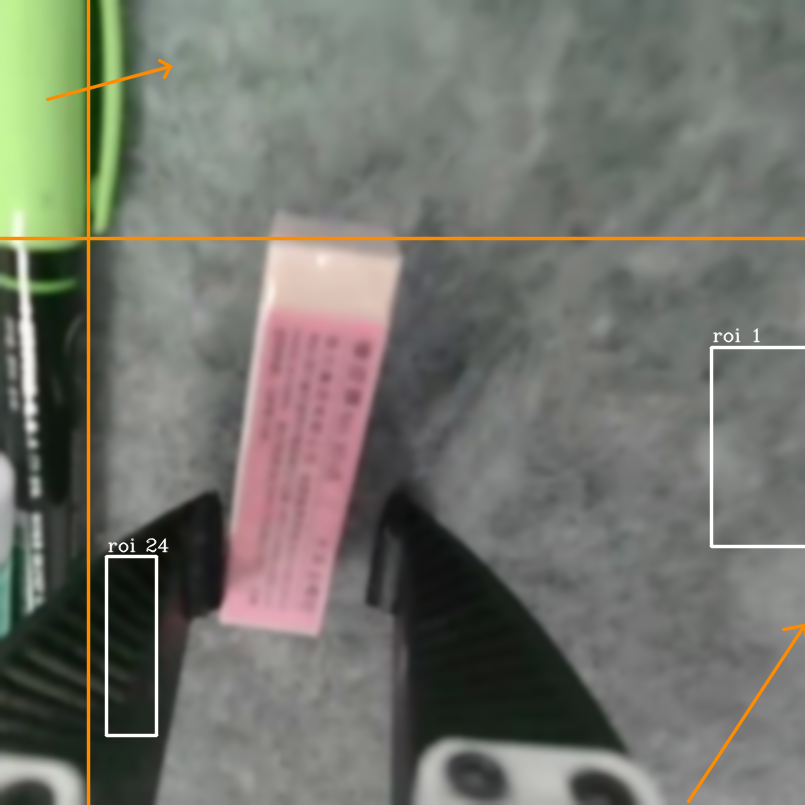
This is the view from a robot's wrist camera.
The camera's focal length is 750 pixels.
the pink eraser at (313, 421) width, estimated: 1.6 centimeters
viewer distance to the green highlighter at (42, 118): 8.7 centimeters
